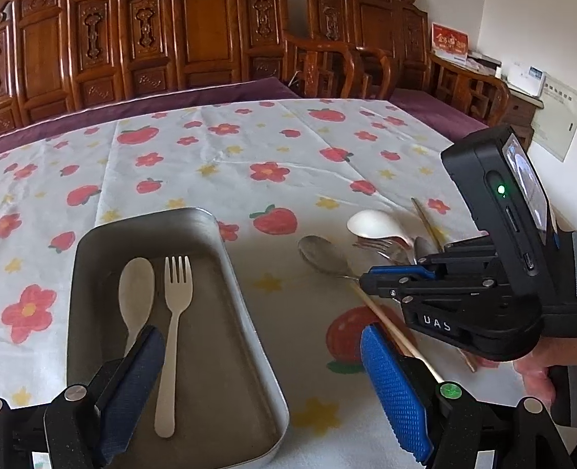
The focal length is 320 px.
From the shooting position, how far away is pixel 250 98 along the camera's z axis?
1010 millimetres

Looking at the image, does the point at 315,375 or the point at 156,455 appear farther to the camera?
the point at 315,375

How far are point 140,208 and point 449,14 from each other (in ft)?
6.463

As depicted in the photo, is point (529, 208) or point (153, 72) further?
point (153, 72)

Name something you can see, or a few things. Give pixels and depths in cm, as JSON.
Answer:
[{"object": "tray", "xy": [217, 350], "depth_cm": 22.2}]

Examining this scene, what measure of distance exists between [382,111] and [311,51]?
1.507 ft

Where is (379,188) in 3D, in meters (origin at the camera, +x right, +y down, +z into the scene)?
(0.126, -0.064, 0.422)

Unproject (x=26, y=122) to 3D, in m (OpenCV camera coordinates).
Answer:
(-1.079, -0.492, 0.917)

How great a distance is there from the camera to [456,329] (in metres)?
0.140

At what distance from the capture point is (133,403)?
7.9cm

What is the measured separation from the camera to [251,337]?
19.9 cm

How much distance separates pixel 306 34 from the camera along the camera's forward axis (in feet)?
4.011

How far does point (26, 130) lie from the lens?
852 millimetres

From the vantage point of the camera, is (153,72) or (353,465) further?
(153,72)

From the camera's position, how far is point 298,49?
3.554ft

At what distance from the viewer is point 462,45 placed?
1.388 meters

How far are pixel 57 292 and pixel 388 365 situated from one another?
29.6cm

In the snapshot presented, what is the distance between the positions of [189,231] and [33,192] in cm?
32.1
